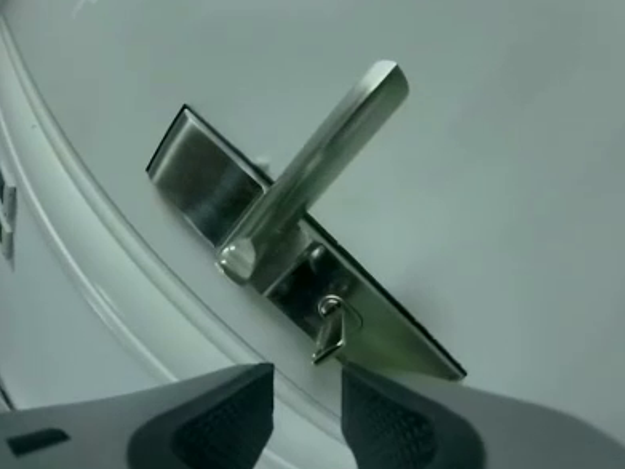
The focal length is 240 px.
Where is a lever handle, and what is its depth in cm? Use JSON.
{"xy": [373, 100], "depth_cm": 8.8}
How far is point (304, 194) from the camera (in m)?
0.108
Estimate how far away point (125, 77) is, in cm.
17.4
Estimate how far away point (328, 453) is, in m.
0.224
